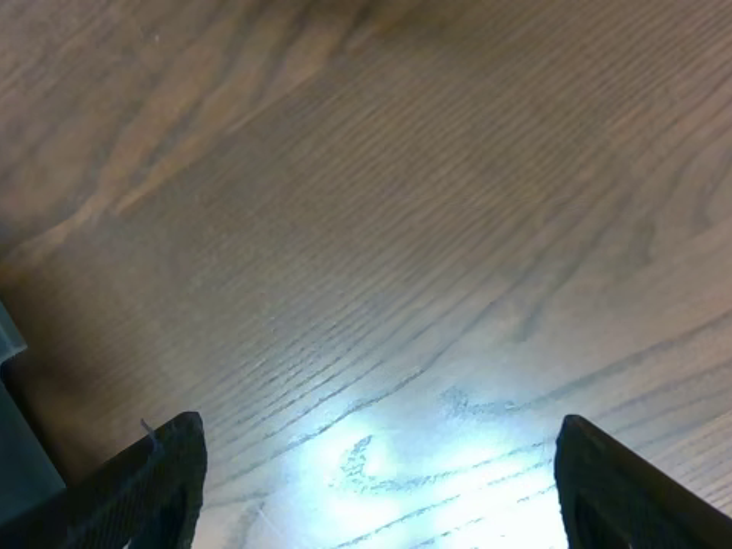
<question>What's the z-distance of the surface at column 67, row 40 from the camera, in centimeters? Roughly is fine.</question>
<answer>roughly 26 centimeters</answer>
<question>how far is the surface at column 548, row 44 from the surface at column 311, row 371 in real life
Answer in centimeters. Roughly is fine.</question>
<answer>roughly 21 centimeters</answer>
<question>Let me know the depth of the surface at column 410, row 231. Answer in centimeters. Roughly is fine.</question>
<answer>roughly 26 centimeters</answer>
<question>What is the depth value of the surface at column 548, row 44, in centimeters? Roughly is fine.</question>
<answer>roughly 25 centimeters</answer>
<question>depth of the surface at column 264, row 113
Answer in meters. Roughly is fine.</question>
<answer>roughly 0.26 meters</answer>
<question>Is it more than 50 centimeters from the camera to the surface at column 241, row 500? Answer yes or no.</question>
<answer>no</answer>
